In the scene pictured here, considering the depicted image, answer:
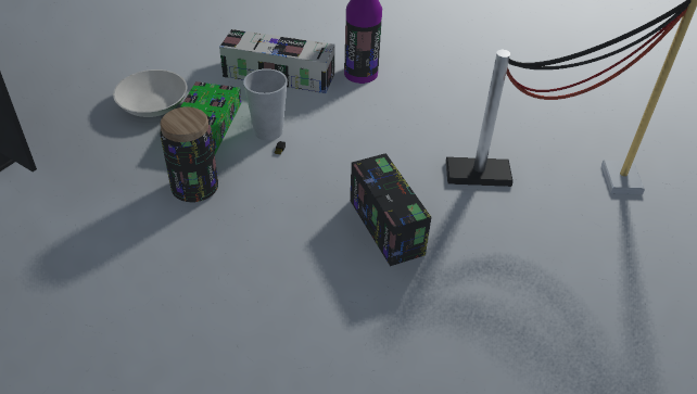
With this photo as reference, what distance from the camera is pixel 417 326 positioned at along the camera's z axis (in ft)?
3.329

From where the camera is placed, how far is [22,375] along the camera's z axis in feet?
3.067

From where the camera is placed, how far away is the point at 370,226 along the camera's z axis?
112.7 cm

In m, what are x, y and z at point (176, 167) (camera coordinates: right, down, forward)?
(-0.274, -0.047, 1.122)

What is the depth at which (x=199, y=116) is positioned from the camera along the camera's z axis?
1111 mm

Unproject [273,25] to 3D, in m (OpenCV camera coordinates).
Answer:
(-0.169, -0.385, 1.591)

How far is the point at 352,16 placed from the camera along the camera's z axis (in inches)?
52.87

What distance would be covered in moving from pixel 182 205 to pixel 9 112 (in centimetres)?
31.2

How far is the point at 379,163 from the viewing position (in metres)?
1.132

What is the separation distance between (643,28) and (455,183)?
0.373 meters

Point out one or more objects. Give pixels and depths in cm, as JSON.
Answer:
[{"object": "bottle", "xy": [363, 33], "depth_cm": 135.7}, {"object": "box", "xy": [281, 55], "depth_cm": 137.3}]

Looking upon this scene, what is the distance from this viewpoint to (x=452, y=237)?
3.743 feet

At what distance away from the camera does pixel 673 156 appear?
1.298 m

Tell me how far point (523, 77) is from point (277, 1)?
601mm

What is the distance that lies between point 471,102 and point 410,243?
17.27 inches
